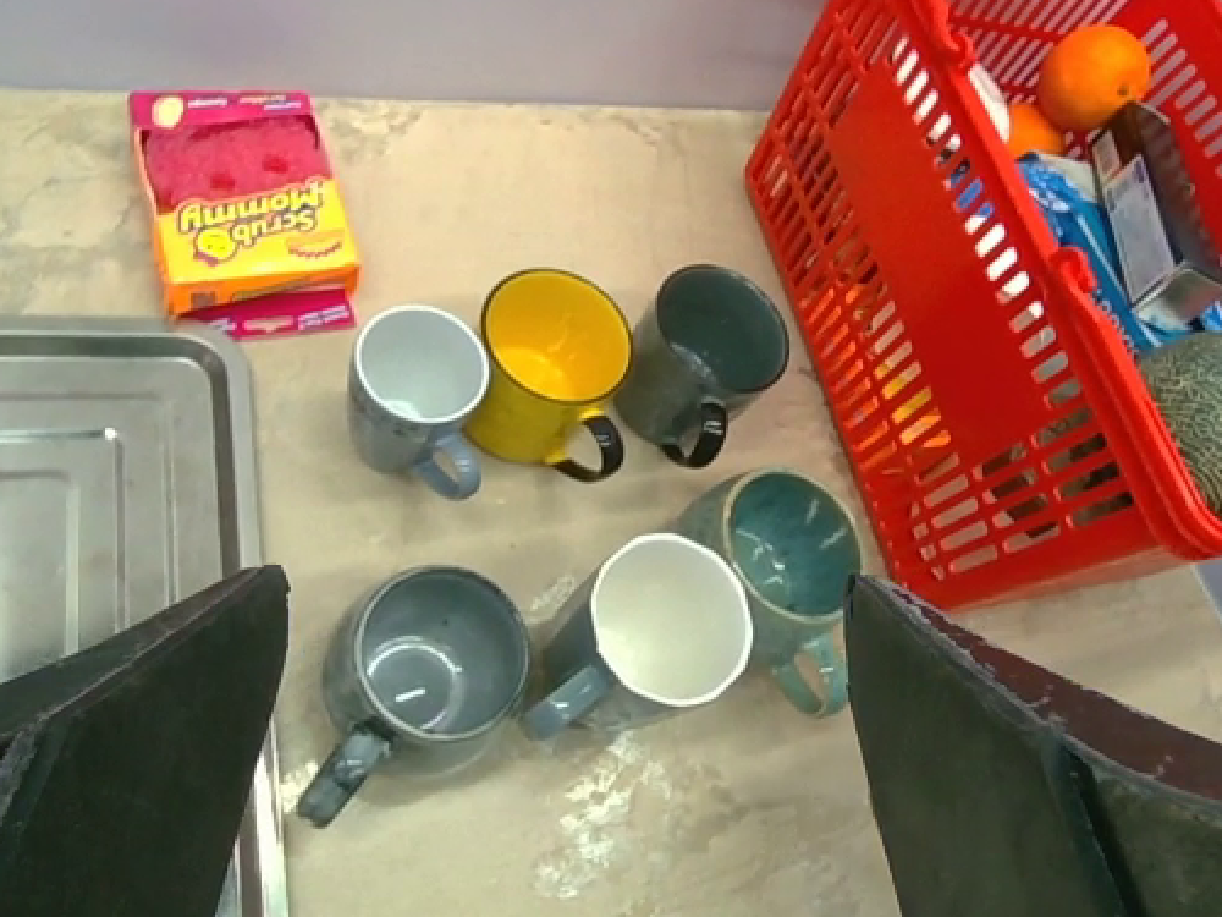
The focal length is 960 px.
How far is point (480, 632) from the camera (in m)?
0.472
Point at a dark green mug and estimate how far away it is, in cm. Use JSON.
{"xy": [785, 536], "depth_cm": 59.1}
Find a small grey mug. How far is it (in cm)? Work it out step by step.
Location: (416, 365)
Edges: (411, 470), (424, 306)
Size in pixels = √((424 − 411)² + (470 − 306)²) = 165 px
Physical size ≈ 8.9 cm
Distance from the camera = focal length × physical size ÷ size in pixels = 960 × 8.9 ÷ 165 = 51.8 cm
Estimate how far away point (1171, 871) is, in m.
0.063
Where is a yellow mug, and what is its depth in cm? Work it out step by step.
Location: (558, 336)
Edges: (540, 464), (569, 273)
Size in pixels = √((569 − 540)² + (464 − 273)²) = 193 px
Physical size ≈ 11.3 cm
Distance from the camera = focal length × physical size ÷ size in pixels = 960 × 11.3 ÷ 193 = 56.2 cm
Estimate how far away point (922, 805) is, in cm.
11.1
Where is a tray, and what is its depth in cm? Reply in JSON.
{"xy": [37, 478], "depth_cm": 47.4}
